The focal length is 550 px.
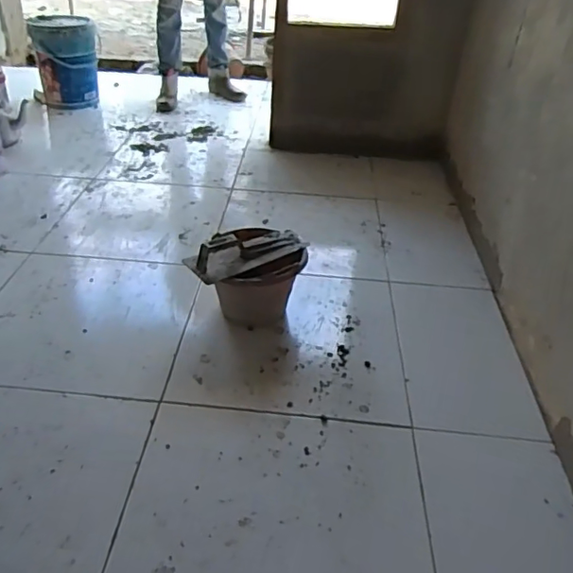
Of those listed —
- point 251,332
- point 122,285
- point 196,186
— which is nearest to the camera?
point 251,332

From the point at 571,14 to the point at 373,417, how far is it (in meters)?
0.915

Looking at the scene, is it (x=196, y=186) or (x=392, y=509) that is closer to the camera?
(x=392, y=509)

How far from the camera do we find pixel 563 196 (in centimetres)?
111.9

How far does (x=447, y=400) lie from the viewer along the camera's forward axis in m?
1.143

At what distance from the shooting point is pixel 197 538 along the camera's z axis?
865 millimetres

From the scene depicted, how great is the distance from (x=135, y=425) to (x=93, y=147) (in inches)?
56.61

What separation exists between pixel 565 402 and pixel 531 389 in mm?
120

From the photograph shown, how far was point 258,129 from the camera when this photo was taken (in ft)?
7.875

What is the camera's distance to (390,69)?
2.031 m

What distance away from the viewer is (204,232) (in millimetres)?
1623

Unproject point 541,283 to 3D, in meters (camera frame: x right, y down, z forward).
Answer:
(0.531, -0.008, 1.188)

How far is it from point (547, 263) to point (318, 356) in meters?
0.510

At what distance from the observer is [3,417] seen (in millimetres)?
1004

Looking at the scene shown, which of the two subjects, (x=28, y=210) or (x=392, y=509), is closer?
(x=392, y=509)

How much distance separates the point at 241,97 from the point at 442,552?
229.0 cm

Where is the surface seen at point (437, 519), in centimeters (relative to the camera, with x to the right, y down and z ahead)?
(24.7, 38.5, 93.5)

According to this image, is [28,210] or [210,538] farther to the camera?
[28,210]

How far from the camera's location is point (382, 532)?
895mm

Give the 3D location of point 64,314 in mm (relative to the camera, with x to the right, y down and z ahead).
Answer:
(-532, 67, 1284)

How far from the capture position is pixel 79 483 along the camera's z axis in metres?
0.923

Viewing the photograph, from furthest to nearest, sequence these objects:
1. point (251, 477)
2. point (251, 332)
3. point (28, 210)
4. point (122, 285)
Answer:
point (28, 210)
point (122, 285)
point (251, 332)
point (251, 477)

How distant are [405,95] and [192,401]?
1507mm
